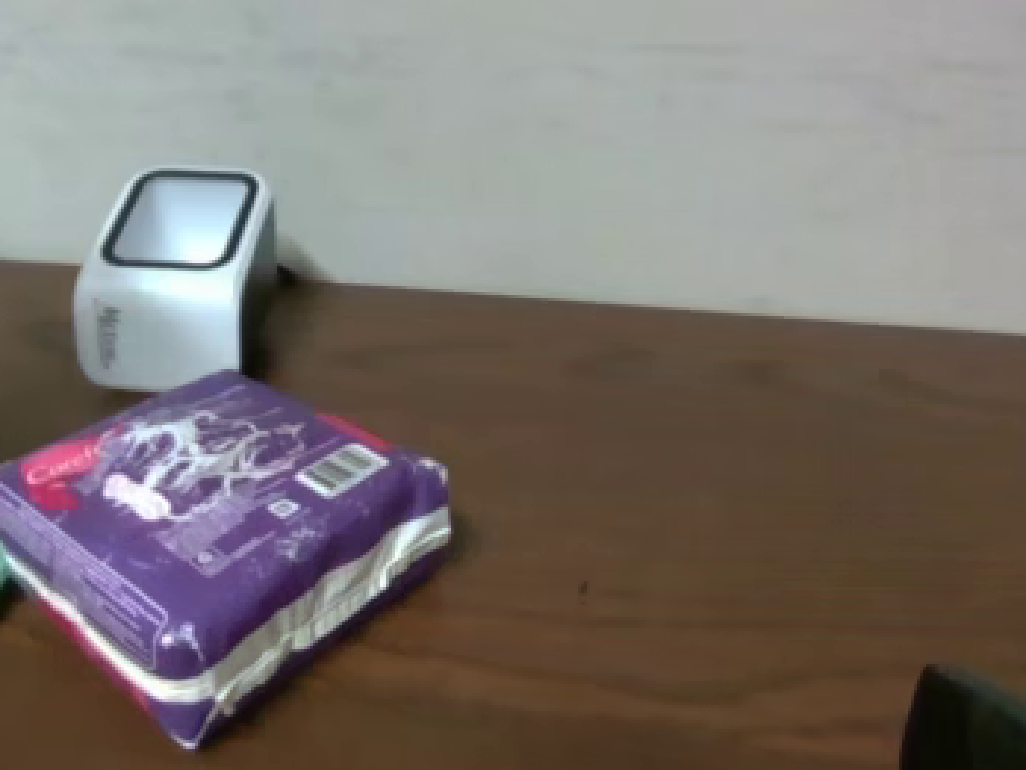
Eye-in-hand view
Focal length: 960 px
Q: If the photo is revealed on screen with an upward wipe, which of the white barcode scanner or the purple pack shows up first?
[A] the white barcode scanner
[B] the purple pack
A: [B]
Q: Suppose a haze effect is added that grows stronger toward the bottom of the picture; which of the purple pack or the white barcode scanner looks hazier?
[A] the white barcode scanner
[B] the purple pack
A: [B]
Q: Assuming identical actual sizes, which would cover more pixels: the purple pack or the white barcode scanner?
[A] the white barcode scanner
[B] the purple pack
A: [B]
Q: To centre the white barcode scanner in the shot, which way should the camera pan, left or right?
[A] left
[B] right
A: [A]
